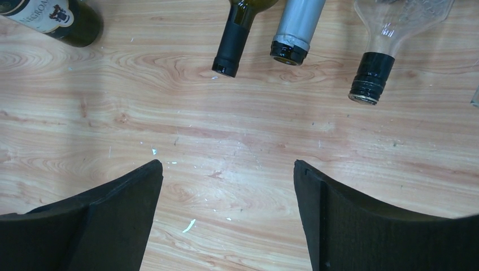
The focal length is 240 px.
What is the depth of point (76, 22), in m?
0.36
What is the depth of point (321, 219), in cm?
10.1
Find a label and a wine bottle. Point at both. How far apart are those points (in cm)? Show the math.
Label: pixel (47, 15), depth ≈ 32.2 cm
Wine bottle: pixel (301, 13), depth ≈ 17.6 cm
Difference in the image plane ≈ 31.0 cm
Depth difference = 32.2 − 17.6 = 14.6 cm
Distance = √(difference in the image plane² + depth difference²) = √(31.0² + 14.6²) = 34.3 cm
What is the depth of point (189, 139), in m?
0.39
